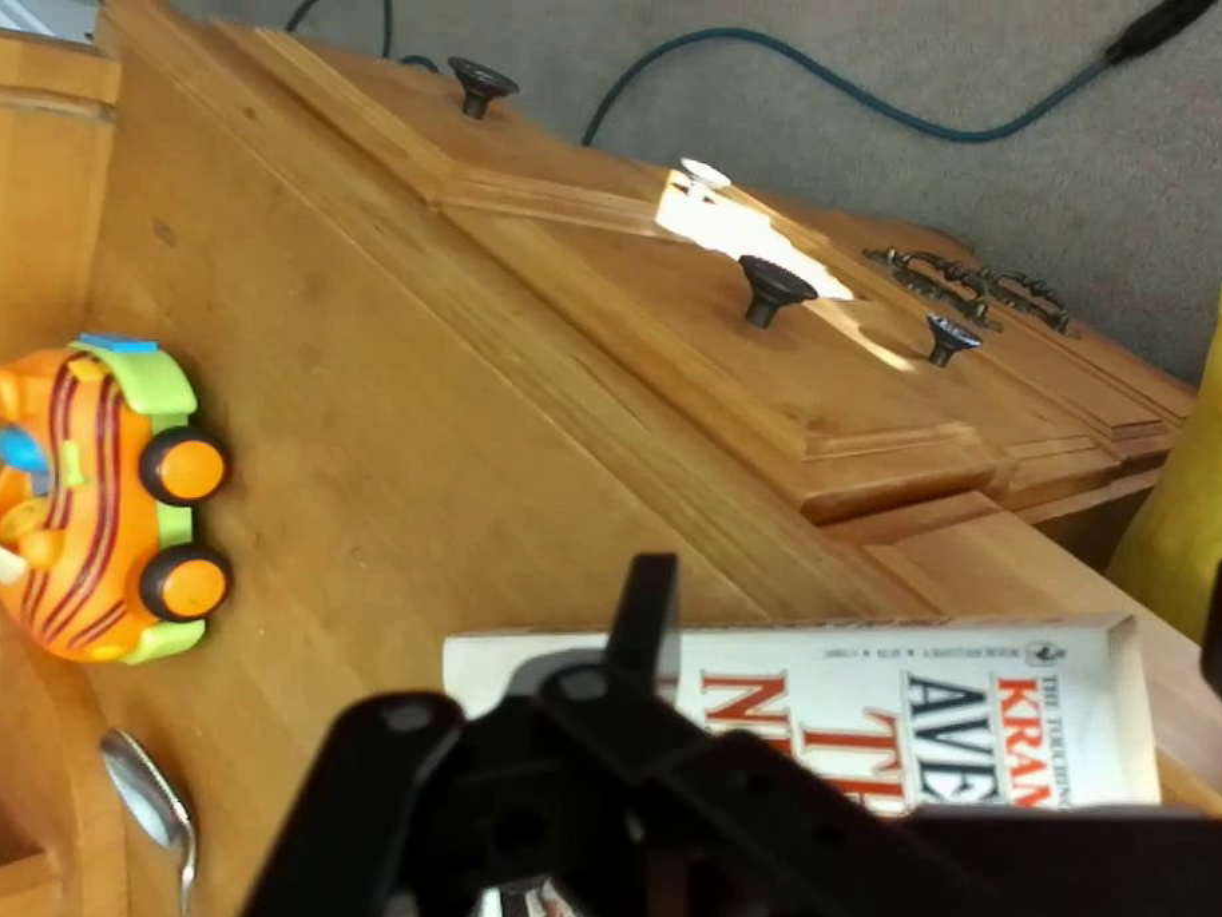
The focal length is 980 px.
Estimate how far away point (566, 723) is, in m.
0.108
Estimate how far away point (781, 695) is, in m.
0.195
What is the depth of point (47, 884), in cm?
45.8
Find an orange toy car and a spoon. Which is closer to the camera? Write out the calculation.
Orange toy car: at (94, 500), depth ≈ 34.3 cm
Spoon: at (153, 802), depth ≈ 40.4 cm
Comparison: 34.3 < 40.4
Answer: orange toy car
